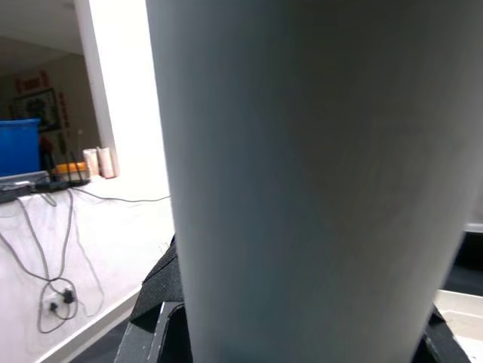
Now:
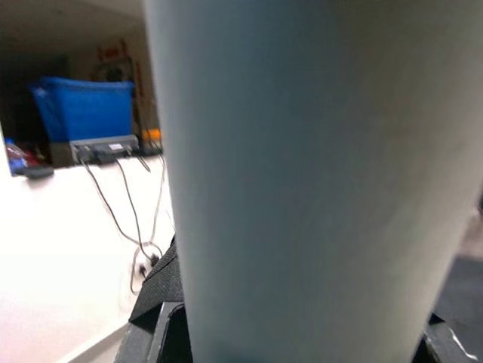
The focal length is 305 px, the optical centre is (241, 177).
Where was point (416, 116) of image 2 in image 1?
out of view
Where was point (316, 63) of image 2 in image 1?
out of view
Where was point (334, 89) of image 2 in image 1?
out of view
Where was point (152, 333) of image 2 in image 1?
on the gripper
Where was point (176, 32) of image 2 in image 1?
out of view
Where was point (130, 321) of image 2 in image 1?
on the gripper
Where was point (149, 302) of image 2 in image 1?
on the gripper
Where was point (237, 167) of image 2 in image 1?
out of view
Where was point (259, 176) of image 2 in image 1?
out of view
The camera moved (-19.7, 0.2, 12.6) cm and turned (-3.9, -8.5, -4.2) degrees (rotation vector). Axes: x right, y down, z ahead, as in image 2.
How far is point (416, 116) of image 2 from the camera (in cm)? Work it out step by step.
Same point in image 1: out of view, so can't triangulate
Estimated depth ≈ 4.1 cm
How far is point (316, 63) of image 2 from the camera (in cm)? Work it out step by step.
Same point in image 1: out of view, so can't triangulate
Estimated depth ≈ 3.8 cm
